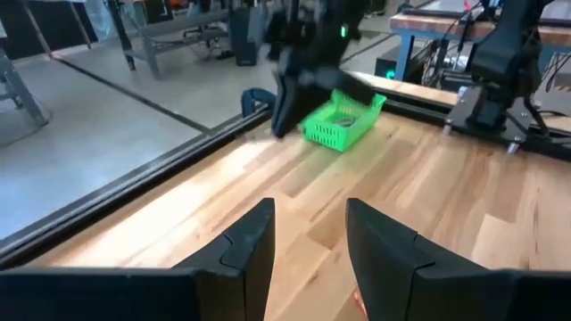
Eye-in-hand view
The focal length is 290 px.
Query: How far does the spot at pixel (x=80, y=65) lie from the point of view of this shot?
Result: It's about 382cm away.
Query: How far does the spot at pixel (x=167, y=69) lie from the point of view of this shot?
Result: It's about 353cm away.
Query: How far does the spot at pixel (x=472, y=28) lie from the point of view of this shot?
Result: It's about 129cm away.
